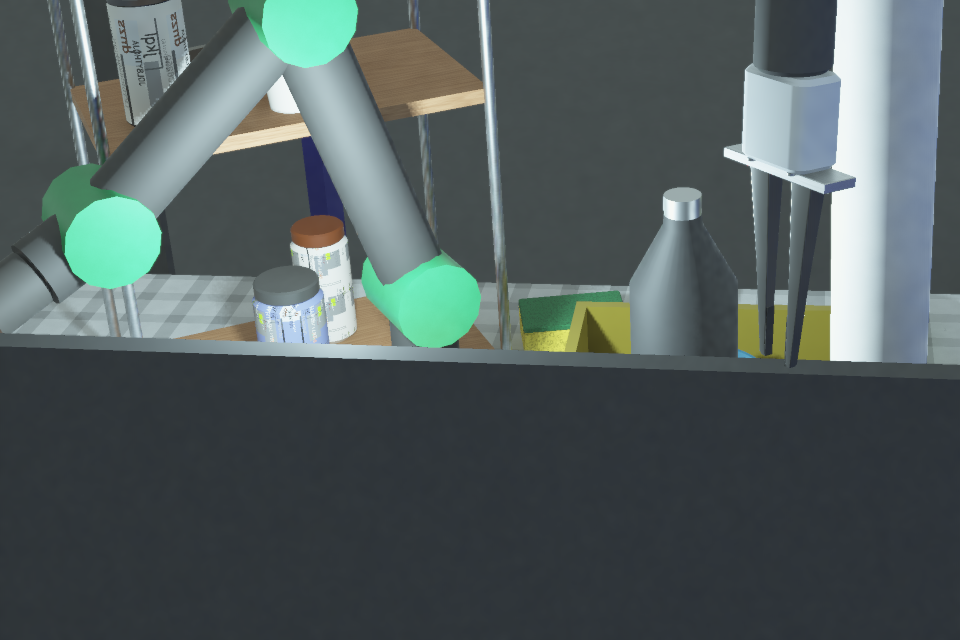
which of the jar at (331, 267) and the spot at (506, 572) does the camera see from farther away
the jar at (331, 267)

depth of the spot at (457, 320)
about 1.52 m

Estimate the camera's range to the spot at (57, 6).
about 1.61 m

